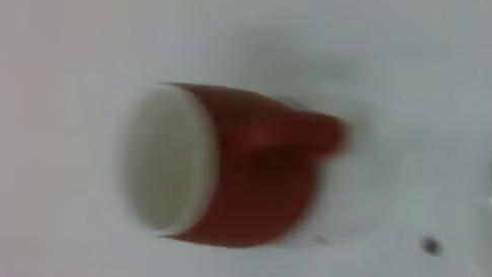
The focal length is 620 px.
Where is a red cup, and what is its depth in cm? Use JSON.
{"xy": [220, 164], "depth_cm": 31.0}
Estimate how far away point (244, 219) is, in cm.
33.6
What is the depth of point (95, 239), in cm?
52.2
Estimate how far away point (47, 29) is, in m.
0.586
